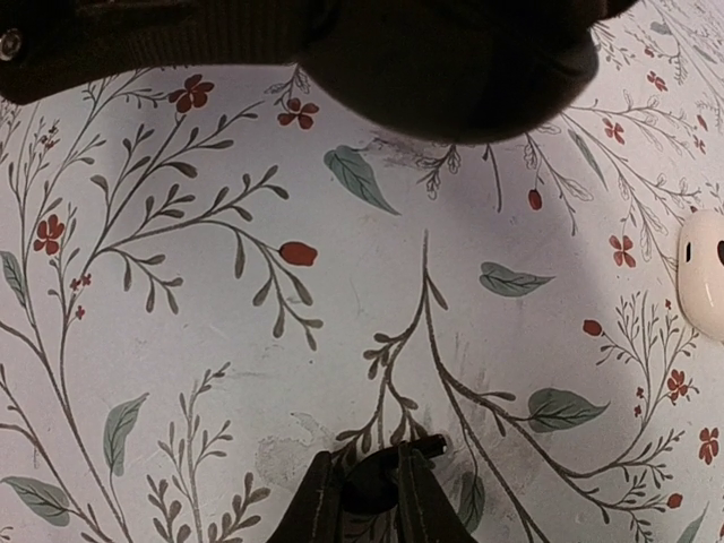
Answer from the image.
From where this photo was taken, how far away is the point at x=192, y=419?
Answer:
97 mm
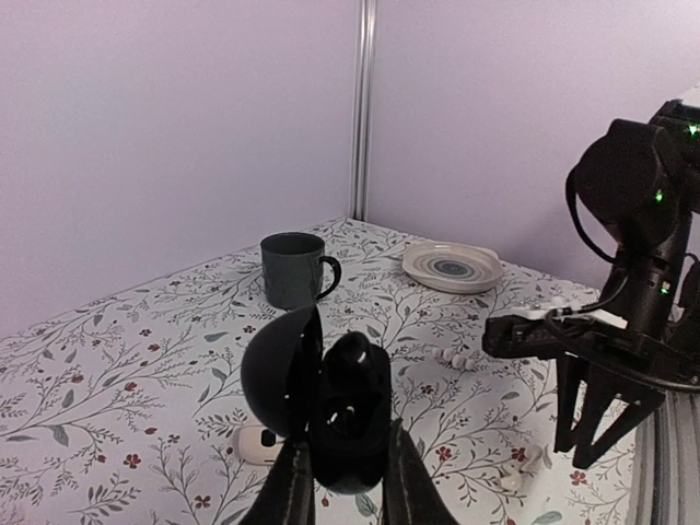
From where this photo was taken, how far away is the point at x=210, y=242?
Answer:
656 mm
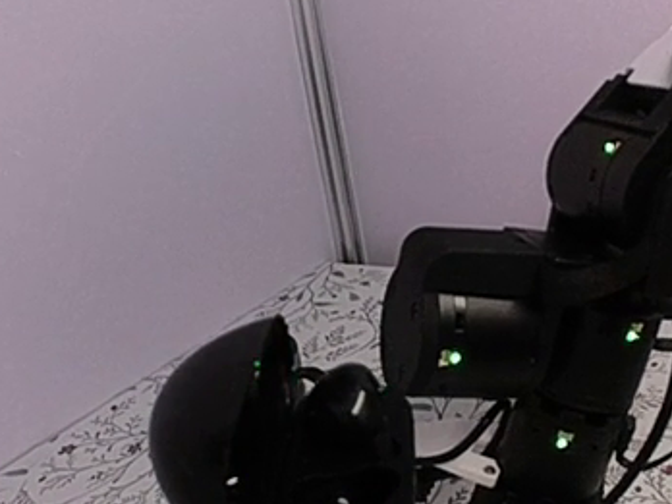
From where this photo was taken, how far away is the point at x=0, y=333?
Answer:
572 mm
